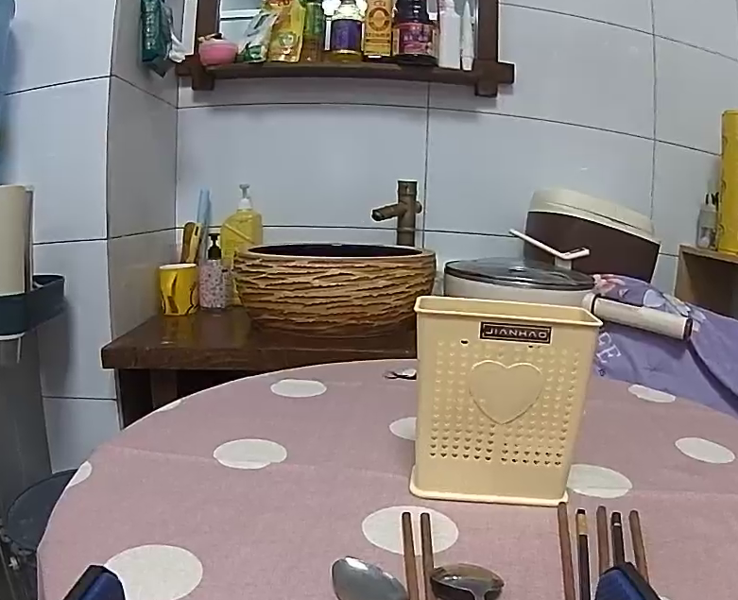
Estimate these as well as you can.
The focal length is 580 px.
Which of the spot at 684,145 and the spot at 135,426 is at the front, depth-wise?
The spot at 135,426
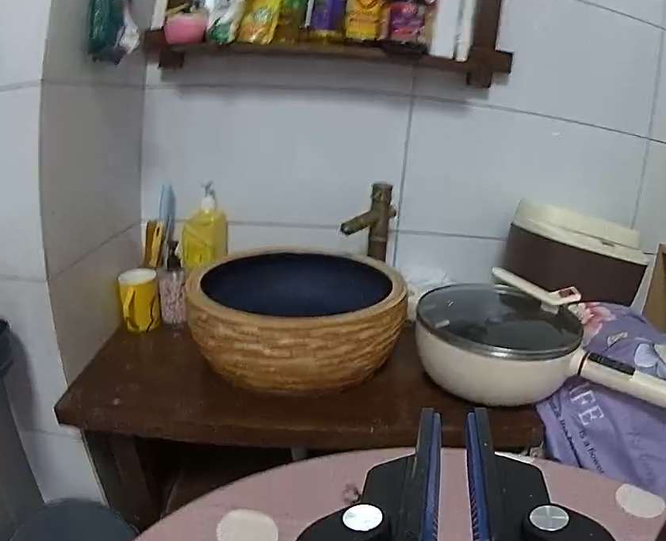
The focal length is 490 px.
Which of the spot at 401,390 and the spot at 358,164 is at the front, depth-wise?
The spot at 401,390
